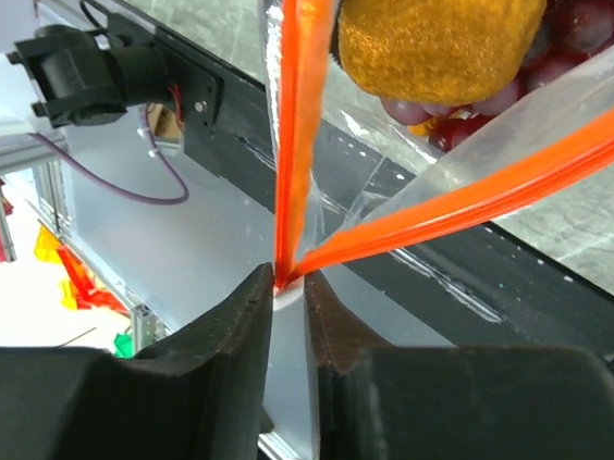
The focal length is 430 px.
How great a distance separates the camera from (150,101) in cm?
47.0

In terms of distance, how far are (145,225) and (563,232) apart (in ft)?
1.865

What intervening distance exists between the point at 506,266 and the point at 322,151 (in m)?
0.182

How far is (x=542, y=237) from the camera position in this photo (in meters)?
0.301

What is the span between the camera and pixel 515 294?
32.8 cm

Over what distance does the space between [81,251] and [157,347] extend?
941 millimetres

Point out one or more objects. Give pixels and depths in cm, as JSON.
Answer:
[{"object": "fuzzy orange-yellow food", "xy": [440, 16], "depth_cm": 15.0}]

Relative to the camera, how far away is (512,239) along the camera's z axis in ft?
1.034

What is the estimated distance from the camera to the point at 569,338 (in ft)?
1.033

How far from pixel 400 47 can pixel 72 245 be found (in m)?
0.939

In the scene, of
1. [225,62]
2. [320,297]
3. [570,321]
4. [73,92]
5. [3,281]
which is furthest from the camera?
[3,281]

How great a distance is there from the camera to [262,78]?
40.4cm

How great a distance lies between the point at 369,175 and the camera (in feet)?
1.214

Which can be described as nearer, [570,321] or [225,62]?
[570,321]

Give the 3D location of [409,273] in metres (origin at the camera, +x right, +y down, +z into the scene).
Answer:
(0.091, 0.038, 0.381)

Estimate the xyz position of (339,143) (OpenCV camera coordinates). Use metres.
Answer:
(0.028, -0.077, 0.377)

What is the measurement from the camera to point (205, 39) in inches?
16.97

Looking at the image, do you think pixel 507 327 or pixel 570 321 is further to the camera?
pixel 507 327
